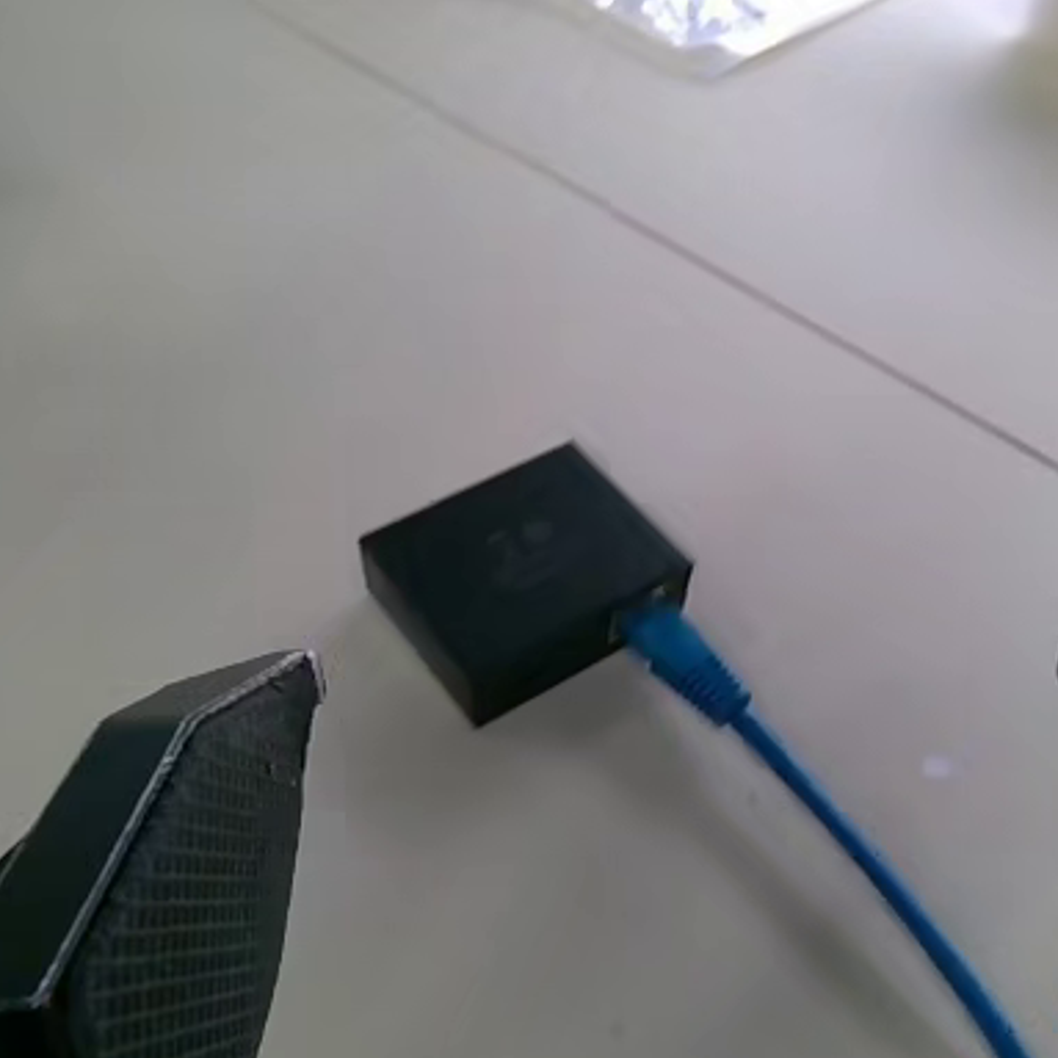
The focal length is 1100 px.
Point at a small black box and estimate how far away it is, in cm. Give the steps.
Pixel: (509, 578)
Edges: (411, 639), (636, 510)
Apparent span = sqrt((636 - 411)^2 + (639 - 510)^2) = 259 px
Real span ≈ 5.3 cm
Depth = focal length * real span / apparent span = 1100 * 5.3 / 259 = 22.5 cm
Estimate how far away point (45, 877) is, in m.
0.063
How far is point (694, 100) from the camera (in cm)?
39.7
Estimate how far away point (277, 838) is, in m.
0.088
